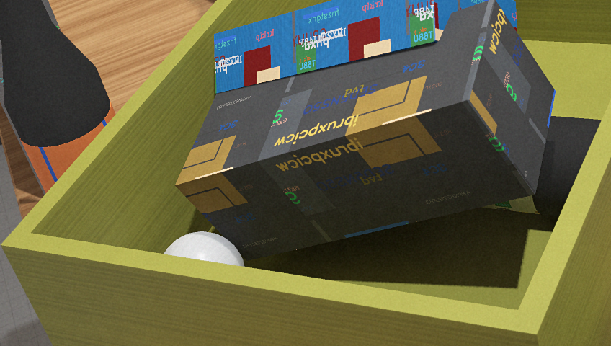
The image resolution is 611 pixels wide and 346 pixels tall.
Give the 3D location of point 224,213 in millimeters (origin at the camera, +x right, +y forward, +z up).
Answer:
(-48, 720, -24)

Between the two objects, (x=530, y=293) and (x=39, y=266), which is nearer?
(x=530, y=293)

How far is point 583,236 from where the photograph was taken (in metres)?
0.559

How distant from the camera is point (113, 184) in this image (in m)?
0.713

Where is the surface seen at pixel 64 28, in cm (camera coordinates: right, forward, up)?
(-22.0, 109.9, 13.2)

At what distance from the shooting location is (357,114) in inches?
25.48

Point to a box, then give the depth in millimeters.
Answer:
[375,140], 637 millimeters

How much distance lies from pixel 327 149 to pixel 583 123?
0.531 ft

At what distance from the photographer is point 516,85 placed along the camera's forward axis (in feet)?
2.112

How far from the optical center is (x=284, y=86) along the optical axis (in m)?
0.716

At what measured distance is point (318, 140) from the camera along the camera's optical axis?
653 mm

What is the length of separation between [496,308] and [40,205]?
27.5 cm

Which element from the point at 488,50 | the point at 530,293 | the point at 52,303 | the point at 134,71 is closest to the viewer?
the point at 530,293

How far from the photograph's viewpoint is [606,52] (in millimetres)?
861

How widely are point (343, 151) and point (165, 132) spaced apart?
0.496ft

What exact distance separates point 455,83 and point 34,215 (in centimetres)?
24.2

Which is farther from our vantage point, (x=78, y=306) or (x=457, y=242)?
(x=457, y=242)

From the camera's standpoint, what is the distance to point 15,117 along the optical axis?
0.722 m
